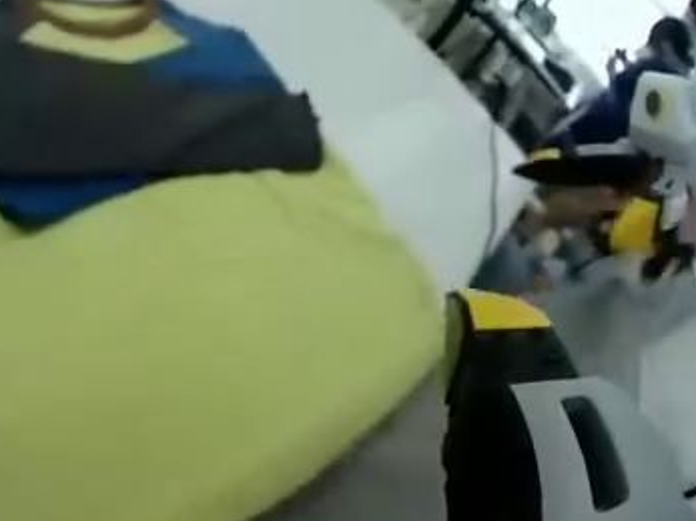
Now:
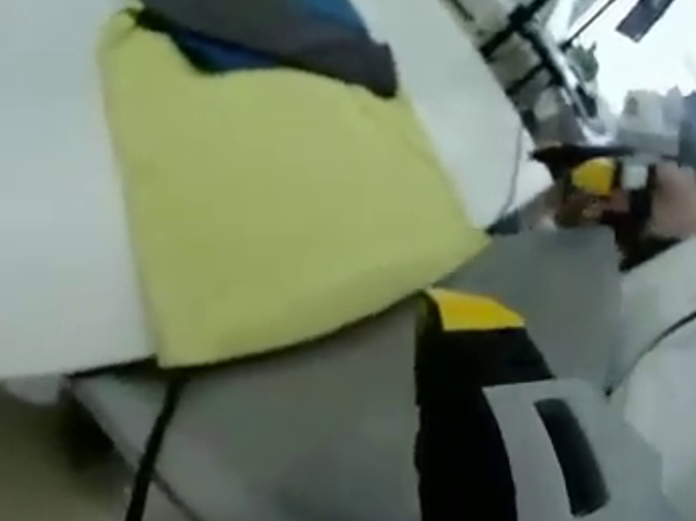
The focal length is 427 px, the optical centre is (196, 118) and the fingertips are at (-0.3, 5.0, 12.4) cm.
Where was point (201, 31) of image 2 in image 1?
[23, 169]
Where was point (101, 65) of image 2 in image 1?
out of view
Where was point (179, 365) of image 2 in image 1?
out of view
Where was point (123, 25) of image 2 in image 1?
out of view
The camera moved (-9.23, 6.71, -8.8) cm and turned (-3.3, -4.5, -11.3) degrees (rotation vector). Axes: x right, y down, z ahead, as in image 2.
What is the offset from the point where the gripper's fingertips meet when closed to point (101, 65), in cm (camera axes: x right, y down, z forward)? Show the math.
Match in image 1: out of view, so can't triangulate
Depth by eye ≈ 27.7 cm
Right of the camera ≈ -6.4 cm
Down from the camera ≈ -3.5 cm
From the fingertips = (right, down, depth) − fingertips = (-6.4, -3.5, 27.7) − (-0.3, 5.0, 12.4) = (-6.1, -8.5, 15.3) cm
If I closed now, would that point be between the fingertips? no
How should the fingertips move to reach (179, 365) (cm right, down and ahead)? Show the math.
Match in image 1: out of view, so can't triangulate
Depth by eye ≈ 18.1 cm
Right of the camera ≈ -0.8 cm
Down from the camera ≈ 12.0 cm
From the fingertips = (right, down, depth) − fingertips = (-0.8, 12.0, 18.1) − (-0.3, 5.0, 12.4) = (-0.5, 7.0, 5.7) cm
If I closed now, would that point be between the fingertips? no
